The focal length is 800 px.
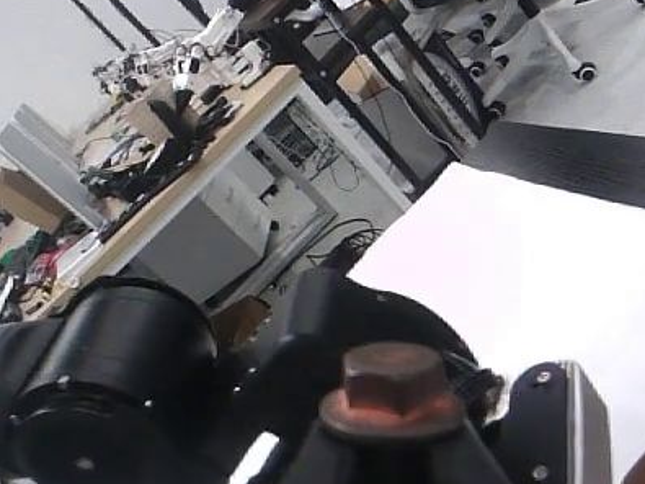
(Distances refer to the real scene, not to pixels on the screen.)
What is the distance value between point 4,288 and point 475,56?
1963 millimetres

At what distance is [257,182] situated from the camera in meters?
3.851

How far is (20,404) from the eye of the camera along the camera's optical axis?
308 millimetres

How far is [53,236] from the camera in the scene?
2.300 meters

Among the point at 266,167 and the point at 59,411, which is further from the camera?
the point at 266,167

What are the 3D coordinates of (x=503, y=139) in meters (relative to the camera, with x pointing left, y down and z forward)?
(-0.195, -0.110, 0.845)

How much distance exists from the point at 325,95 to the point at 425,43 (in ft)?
2.351

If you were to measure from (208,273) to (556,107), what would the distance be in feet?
5.347

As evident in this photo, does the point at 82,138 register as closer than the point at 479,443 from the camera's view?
No

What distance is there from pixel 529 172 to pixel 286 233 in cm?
270.2

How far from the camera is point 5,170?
2.282 m

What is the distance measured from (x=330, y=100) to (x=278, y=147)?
1.430m

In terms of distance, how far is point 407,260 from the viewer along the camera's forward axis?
2.615 feet

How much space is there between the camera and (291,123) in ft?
12.403

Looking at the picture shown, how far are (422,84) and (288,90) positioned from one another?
0.808m

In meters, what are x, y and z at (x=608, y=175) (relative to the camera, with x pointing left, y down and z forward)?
(-0.242, -0.056, 0.661)

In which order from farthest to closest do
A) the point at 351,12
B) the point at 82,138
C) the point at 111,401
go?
the point at 82,138 > the point at 351,12 > the point at 111,401

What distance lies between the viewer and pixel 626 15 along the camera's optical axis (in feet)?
8.588

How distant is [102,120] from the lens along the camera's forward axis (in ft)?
14.319

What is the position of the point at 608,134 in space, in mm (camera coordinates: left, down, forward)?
(-259, -97, 706)

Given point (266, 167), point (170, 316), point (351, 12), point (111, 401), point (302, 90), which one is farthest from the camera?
point (266, 167)

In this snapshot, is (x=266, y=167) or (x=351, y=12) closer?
(x=351, y=12)

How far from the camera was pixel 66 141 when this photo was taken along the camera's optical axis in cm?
430.1
